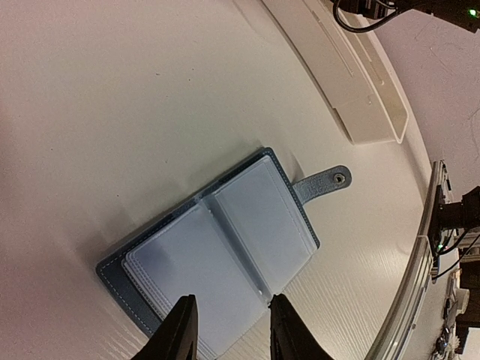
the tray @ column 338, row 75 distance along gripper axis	21.5 centimetres.
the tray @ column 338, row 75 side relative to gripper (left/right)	Right.
